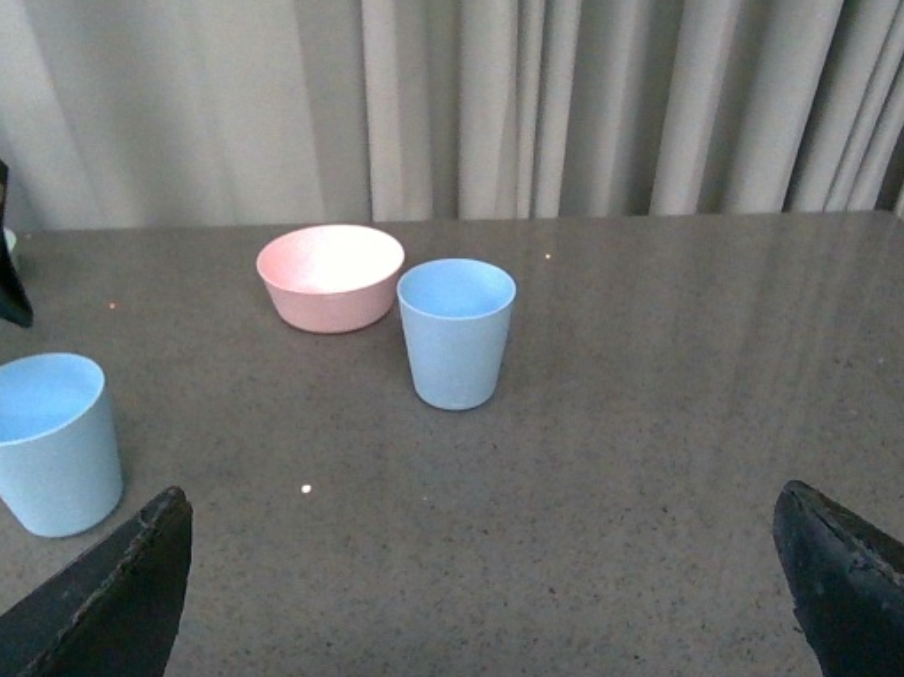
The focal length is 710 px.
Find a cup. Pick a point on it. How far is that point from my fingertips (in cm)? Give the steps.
Where the fingertips would meet: pixel (477, 503), depth ≈ 10.0 cm
Cup: pixel (64, 451), depth ≈ 36.0 cm
Forward = object depth - fingertip depth = 36.0 - 10.0 = 26.0 cm
Right of the fingertips ≈ -19.1 cm
Down from the fingertips ≈ 3.2 cm
Total distance = √(forward² + right² + down²) = √(26.0² + (-19.1)² + 3.2²) = 32.4 cm
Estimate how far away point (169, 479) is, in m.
0.429
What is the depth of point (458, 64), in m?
0.676
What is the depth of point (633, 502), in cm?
41.1
